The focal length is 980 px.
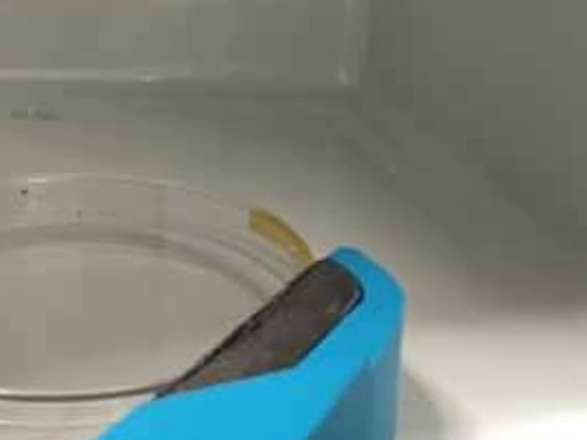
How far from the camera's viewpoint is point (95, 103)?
354 millimetres

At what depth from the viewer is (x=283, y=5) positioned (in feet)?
1.229

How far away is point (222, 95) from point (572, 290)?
0.169 meters

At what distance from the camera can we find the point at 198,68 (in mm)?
378

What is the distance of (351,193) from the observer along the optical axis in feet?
0.974

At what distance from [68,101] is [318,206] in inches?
4.55

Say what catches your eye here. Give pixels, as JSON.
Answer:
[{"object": "clear round petri dish", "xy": [49, 300]}]

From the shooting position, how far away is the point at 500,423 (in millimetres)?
198

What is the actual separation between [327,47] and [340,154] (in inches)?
3.04

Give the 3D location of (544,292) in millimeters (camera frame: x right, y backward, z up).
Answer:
(64, -249, -18)

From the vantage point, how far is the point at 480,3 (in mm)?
312

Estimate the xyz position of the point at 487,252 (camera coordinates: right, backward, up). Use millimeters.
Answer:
(53, -267, -9)

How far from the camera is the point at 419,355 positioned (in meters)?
0.218

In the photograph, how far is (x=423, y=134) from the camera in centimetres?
34.5
